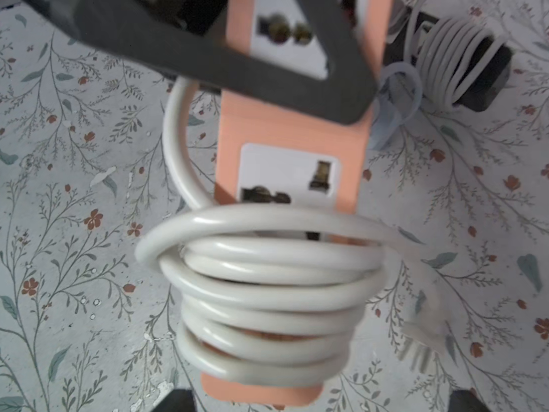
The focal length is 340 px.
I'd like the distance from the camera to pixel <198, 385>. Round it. About 0.28 m.
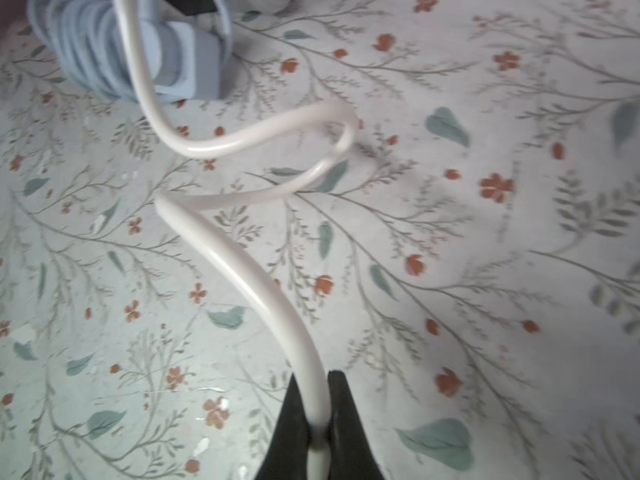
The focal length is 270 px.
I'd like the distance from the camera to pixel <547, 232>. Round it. About 0.14 m.
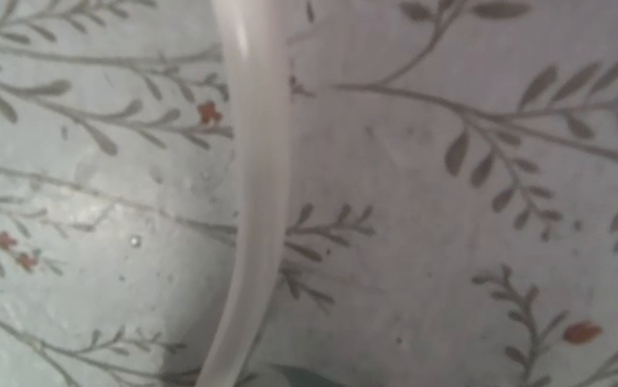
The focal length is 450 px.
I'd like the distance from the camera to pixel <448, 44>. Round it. About 0.07 m.
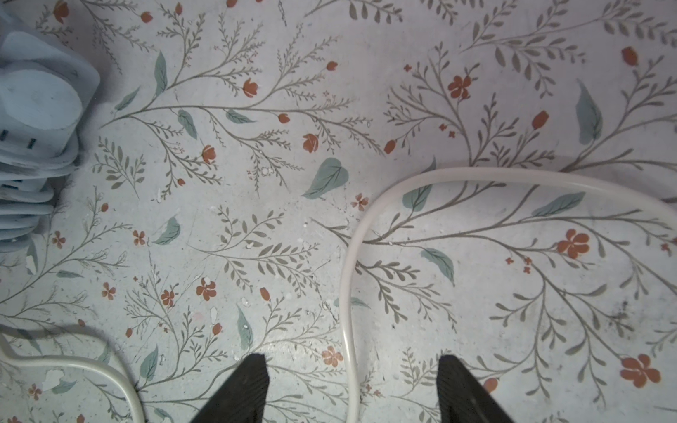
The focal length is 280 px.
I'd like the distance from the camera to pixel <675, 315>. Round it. About 0.14 m.
